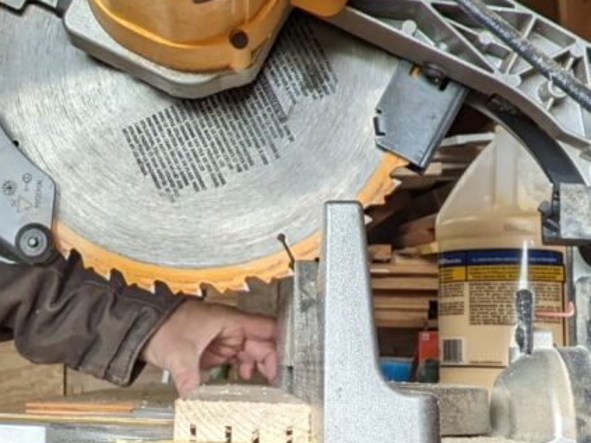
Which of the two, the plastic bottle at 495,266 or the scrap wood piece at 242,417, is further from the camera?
the plastic bottle
